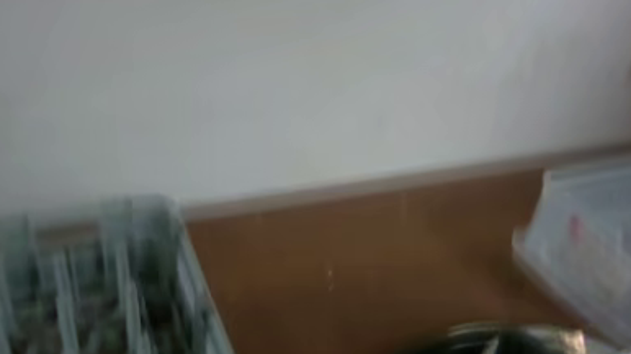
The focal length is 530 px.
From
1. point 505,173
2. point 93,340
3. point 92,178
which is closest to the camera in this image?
point 93,340

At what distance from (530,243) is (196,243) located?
1.300 ft

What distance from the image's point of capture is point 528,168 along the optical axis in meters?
0.861

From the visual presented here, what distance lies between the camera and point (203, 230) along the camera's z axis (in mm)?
633

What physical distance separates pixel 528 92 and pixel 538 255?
251 mm

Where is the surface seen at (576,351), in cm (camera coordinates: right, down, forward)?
(23.9, 16.3, 53.1)

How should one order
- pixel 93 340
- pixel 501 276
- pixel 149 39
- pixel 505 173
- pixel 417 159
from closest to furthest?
1. pixel 93 340
2. pixel 149 39
3. pixel 501 276
4. pixel 417 159
5. pixel 505 173

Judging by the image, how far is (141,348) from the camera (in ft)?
1.386

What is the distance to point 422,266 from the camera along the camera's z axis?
2.087ft

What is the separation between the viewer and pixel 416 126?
738 millimetres

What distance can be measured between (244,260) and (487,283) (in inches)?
10.81

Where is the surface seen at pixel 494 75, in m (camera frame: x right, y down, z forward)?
(0.234, -0.135, 0.746)

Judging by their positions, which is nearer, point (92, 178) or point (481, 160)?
point (92, 178)

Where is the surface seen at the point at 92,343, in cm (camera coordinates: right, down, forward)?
(-20.0, 15.0, 45.4)

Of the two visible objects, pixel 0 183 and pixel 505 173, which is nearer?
pixel 0 183

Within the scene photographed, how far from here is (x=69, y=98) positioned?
1.688 ft

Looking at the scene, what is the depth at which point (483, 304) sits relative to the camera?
0.599m

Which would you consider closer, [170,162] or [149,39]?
[149,39]

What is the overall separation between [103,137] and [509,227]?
0.518 meters

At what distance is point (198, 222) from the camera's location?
0.647 m

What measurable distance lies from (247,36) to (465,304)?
0.369 meters

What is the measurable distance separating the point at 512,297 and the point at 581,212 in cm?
11.5

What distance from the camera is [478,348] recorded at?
1.733ft
